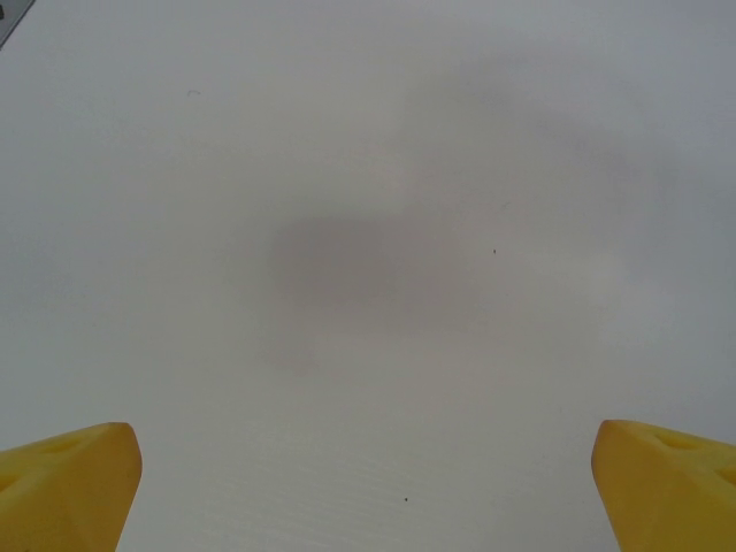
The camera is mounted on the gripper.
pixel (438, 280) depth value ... 9.1 in
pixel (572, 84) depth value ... 10.9 in
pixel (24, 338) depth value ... 8.1 in
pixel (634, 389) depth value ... 8.7 in
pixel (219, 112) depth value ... 9.9 in
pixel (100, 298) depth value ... 8.5 in
